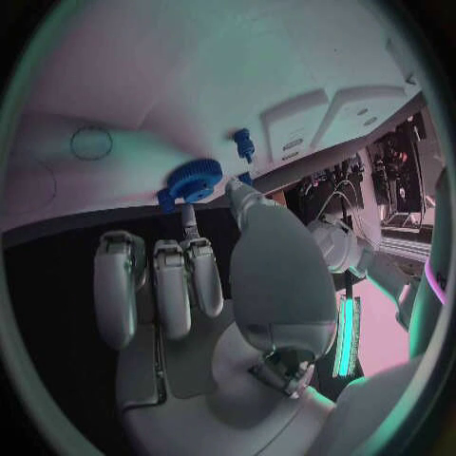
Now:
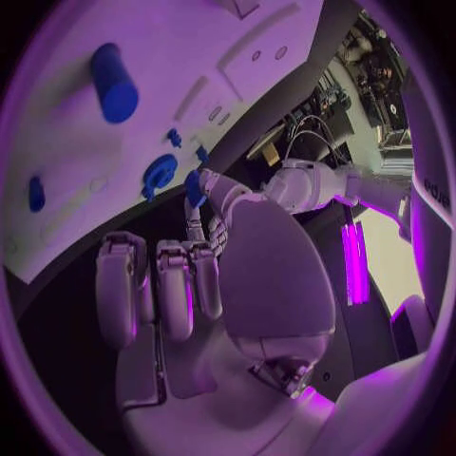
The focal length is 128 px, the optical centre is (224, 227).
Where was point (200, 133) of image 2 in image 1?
[262, 158]
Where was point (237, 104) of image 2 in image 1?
[307, 148]
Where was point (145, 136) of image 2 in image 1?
[214, 110]
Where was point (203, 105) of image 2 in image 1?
[295, 128]
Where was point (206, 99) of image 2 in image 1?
[303, 122]
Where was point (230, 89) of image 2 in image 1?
[320, 128]
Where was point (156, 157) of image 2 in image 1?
[201, 156]
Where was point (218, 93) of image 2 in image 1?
[313, 125]
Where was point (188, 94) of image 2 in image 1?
[296, 99]
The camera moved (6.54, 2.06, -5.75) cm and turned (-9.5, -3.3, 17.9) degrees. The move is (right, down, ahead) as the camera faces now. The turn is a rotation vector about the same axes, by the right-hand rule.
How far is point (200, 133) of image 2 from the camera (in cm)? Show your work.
In image 1: (262, 158)
Lens distortion: too large to triangulate
Estimated depth ≈ 19.3 cm
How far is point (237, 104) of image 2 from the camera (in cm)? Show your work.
In image 1: (307, 148)
Lens distortion: too large to triangulate
Estimated depth ≈ 17.8 cm
